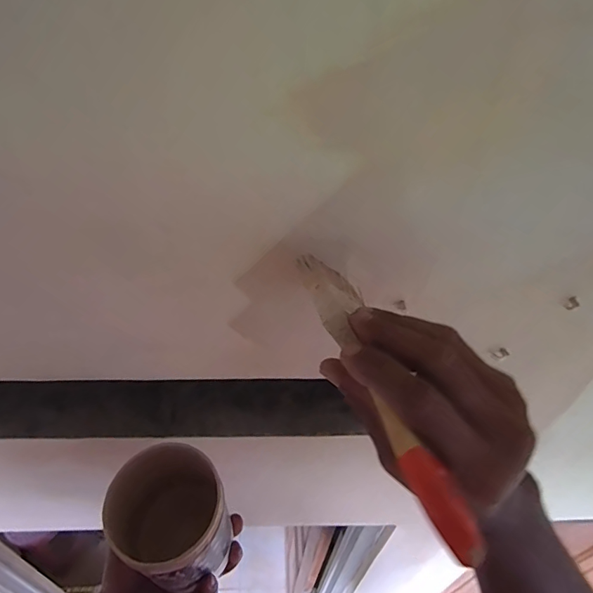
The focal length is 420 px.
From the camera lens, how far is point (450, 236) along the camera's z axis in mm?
341

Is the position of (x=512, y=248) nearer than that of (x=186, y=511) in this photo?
Yes

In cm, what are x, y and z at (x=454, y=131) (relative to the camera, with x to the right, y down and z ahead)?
(10.2, -10.7, 28.4)

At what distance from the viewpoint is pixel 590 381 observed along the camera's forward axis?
18.96 inches

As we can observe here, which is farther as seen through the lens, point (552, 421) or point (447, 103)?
point (552, 421)

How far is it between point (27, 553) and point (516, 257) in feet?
9.127

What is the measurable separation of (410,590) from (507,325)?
119.6 centimetres

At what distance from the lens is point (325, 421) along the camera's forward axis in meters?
0.536

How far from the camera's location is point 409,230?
0.329m

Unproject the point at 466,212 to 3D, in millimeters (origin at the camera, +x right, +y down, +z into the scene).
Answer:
(127, -63, 329)

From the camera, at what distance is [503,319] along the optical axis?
1.325 feet

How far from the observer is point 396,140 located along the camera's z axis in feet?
0.935

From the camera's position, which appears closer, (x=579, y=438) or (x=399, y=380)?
(x=399, y=380)

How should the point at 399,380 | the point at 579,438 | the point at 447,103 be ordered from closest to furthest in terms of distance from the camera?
the point at 399,380 → the point at 447,103 → the point at 579,438

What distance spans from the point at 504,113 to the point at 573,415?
0.413 m

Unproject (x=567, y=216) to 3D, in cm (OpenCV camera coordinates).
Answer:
(20.6, -6.1, 33.8)

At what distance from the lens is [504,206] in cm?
33.0

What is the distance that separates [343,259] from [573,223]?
17.8 cm

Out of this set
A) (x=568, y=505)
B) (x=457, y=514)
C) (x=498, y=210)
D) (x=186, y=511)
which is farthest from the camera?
(x=568, y=505)

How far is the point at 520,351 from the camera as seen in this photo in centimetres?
43.6

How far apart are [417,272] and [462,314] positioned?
0.071 metres

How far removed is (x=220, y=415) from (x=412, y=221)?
0.361 meters

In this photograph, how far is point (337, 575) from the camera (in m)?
1.108
